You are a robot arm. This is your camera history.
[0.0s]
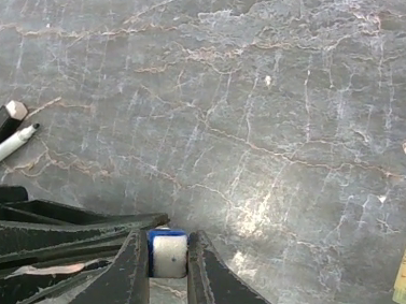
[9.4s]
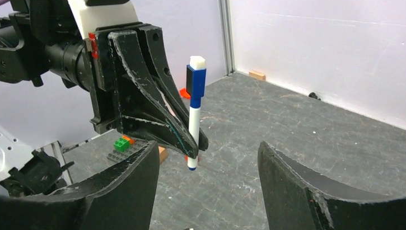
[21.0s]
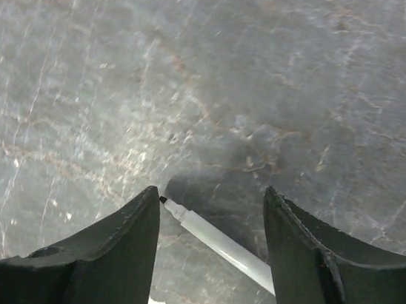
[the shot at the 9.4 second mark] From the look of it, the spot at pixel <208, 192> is 20.3 inches from the camera.
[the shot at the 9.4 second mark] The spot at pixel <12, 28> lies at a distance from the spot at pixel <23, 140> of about 23.1 inches.
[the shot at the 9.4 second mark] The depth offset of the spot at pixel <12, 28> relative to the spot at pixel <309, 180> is 7.4 inches.
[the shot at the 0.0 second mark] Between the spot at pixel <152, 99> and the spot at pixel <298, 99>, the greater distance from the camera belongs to the spot at pixel <152, 99>.
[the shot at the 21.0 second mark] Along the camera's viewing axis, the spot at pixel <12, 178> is 7.0 inches out.
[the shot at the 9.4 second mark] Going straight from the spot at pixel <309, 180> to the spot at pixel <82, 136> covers 34.1 inches.
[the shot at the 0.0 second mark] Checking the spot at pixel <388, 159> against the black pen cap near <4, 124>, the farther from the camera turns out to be the black pen cap near <4, 124>.
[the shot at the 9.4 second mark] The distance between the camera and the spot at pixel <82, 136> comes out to 32.6 inches.
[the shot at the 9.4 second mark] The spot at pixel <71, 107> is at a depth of 30.4 inches.
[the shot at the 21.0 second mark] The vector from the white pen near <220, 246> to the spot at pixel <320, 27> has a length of 4.4 inches.
